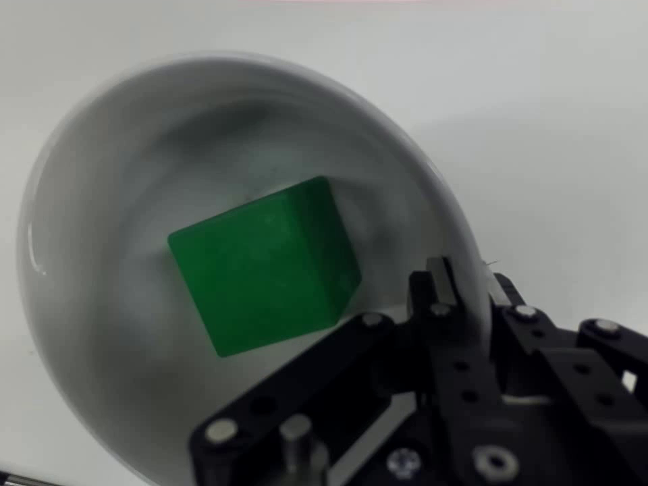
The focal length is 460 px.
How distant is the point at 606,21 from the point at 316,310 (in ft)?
0.774

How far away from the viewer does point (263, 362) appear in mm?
231

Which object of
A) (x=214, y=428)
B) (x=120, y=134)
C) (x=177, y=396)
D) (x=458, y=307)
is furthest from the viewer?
(x=177, y=396)

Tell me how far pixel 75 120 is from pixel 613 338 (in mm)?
174

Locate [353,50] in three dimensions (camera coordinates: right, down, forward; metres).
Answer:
(0.017, -0.108, 0.260)

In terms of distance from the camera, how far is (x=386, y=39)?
0.257m

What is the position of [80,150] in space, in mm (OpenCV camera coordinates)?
(-85, -33, 168)

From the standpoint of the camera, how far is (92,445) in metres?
0.388

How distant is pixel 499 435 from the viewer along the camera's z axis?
0.077m

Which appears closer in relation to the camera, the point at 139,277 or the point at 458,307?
the point at 458,307

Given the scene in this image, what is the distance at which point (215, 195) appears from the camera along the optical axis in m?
0.216

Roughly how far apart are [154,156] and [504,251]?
0.244 metres

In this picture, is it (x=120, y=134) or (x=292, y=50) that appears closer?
(x=120, y=134)

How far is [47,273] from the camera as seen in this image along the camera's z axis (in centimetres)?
17.8

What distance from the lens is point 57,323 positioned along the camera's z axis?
18.0 cm

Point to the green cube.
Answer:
(255,273)

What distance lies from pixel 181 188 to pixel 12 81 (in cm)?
13.1

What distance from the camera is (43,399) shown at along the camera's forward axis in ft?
1.192
